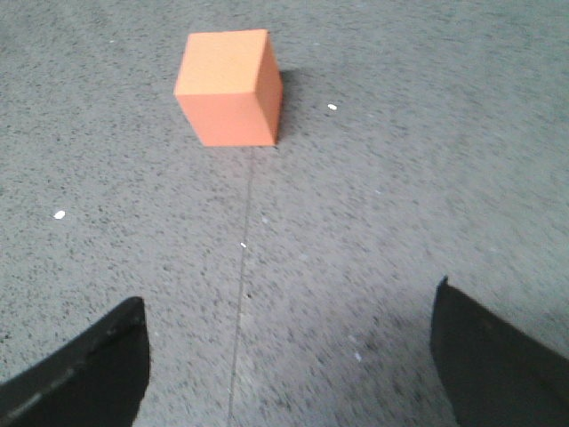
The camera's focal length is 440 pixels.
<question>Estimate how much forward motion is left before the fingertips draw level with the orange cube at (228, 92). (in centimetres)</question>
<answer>The along-axis distance from the fingertips to the orange cube at (228, 92) works out to 20.8 centimetres.</answer>
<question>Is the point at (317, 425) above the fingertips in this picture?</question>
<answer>No.</answer>
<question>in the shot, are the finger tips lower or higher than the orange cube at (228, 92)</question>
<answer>In the shot, the finger tips appear lower than the orange cube at (228, 92).</answer>
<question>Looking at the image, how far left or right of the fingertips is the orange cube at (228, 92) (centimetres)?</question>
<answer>Measured sideways from the fingers, the position of the orange cube at (228, 92) is 4.1 centimetres to the left.</answer>
